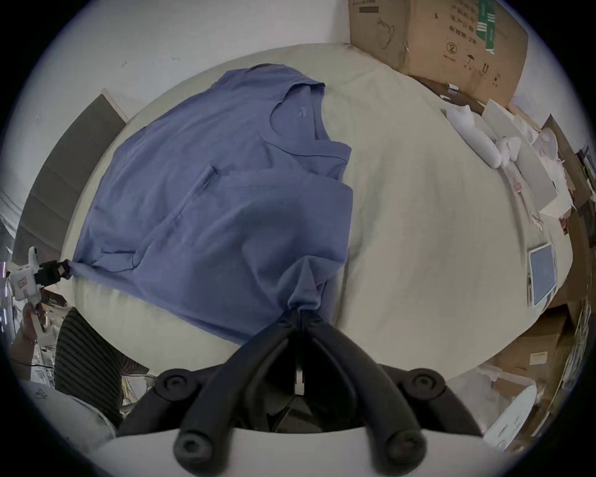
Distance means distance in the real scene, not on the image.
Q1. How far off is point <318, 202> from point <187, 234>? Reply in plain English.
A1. The straight-line distance between point <187, 234> and point <318, 202> is 0.132 metres.

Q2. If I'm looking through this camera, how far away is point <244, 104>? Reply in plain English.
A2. The depth of point <244, 104> is 0.202 metres.

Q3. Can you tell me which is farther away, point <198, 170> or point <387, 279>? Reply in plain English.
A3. Looking at point <198, 170> and point <387, 279>, the one further back is point <198, 170>.

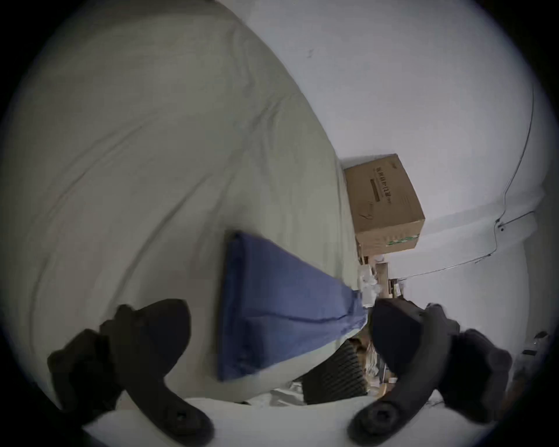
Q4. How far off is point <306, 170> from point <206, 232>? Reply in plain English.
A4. The straight-line distance between point <206, 232> and point <306, 170> is 0.340 metres.

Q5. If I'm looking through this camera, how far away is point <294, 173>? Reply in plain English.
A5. The depth of point <294, 173> is 0.343 metres.

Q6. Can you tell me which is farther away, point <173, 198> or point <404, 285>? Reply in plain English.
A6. Looking at point <173, 198> and point <404, 285>, the one further back is point <404, 285>.

